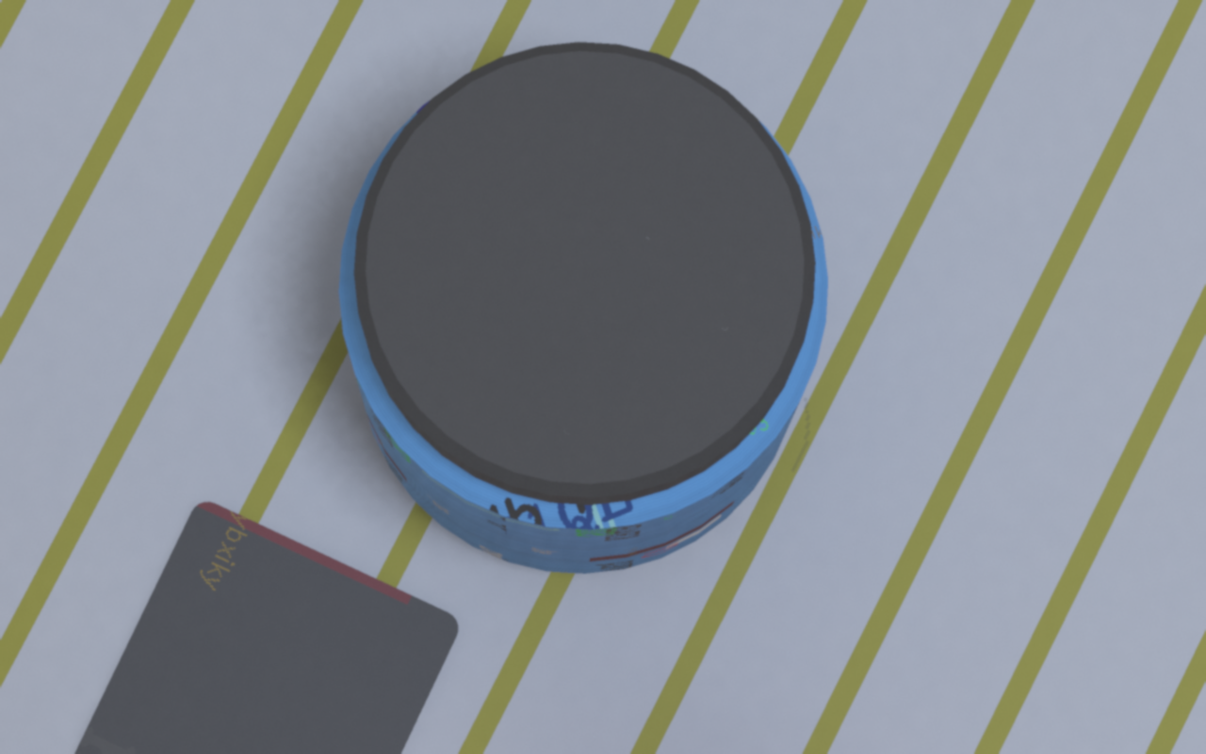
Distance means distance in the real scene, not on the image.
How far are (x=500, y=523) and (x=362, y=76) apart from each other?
0.386 feet

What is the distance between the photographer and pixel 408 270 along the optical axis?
693mm

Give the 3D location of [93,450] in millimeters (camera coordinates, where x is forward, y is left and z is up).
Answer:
(791, 94, -13)

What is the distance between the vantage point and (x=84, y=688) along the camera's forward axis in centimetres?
78.5

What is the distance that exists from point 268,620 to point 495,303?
4.66 inches

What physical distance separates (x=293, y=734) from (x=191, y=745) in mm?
19

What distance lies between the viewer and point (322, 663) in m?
0.785

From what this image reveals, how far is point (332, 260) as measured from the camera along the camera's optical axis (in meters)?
0.797

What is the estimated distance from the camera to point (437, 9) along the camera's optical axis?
80.4 cm

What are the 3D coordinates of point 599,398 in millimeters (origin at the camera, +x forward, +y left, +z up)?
(690, 1, -3)

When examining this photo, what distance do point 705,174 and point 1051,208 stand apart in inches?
4.90

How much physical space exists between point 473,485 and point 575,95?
0.066 m

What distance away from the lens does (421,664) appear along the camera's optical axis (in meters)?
0.785

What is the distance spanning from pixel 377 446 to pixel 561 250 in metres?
0.110

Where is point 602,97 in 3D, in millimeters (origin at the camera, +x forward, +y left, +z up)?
(697, 0, 45)

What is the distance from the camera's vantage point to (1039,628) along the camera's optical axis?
0.789m

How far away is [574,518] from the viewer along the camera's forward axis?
0.706m

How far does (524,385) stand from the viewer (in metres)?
0.690
